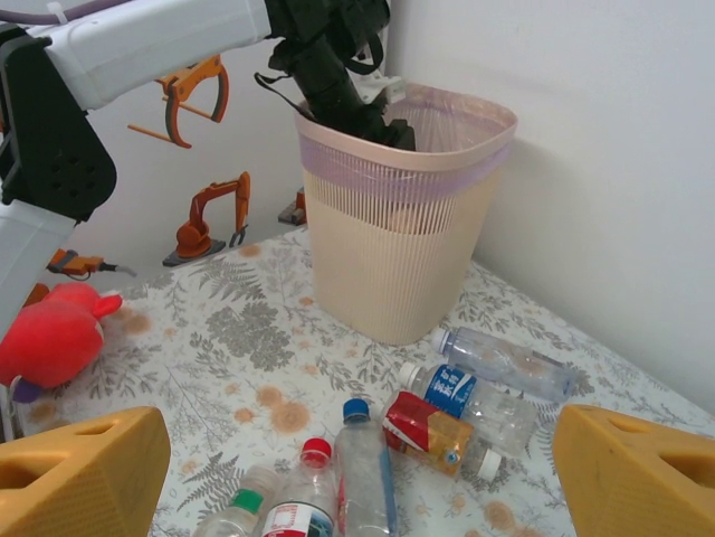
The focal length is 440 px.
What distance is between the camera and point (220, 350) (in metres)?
0.614

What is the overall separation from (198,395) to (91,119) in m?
0.428

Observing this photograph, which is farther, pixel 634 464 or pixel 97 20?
pixel 97 20

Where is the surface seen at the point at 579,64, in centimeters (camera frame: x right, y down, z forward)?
(31.4, -28.9, 62.1)

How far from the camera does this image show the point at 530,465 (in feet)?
1.641

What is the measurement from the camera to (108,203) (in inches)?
27.88

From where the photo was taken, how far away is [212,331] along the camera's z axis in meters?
0.644

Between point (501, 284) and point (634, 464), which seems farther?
point (501, 284)

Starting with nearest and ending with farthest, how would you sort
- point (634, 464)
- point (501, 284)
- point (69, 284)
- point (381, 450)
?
point (634, 464) < point (381, 450) < point (69, 284) < point (501, 284)

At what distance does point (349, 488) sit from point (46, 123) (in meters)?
0.397

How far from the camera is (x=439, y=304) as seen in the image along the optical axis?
0.633 meters

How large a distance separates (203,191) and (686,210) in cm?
75.1

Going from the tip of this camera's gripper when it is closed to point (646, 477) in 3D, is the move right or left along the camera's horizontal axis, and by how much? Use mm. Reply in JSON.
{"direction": "right", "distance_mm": 42}

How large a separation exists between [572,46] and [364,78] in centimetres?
33.6

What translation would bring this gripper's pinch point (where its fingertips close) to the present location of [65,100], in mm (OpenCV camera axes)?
(-213, -156, 223)

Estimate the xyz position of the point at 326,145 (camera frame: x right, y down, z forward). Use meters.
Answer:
(-0.036, -0.136, 0.492)

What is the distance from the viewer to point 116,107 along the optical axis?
2.122 ft

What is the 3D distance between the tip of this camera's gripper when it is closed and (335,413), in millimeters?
475

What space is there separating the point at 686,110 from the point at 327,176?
449 millimetres

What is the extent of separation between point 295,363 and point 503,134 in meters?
0.394

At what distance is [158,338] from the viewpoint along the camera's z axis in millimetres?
626

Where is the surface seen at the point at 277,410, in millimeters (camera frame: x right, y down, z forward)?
(-100, 176, 542)

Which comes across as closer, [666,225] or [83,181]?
[83,181]

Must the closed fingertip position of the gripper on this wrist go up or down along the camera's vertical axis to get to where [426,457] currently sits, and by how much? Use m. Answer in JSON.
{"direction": "down", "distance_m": 0.168}

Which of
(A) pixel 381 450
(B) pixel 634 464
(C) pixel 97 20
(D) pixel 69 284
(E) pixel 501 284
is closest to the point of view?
(B) pixel 634 464

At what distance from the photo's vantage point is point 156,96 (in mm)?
680

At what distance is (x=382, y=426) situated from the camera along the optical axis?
485mm
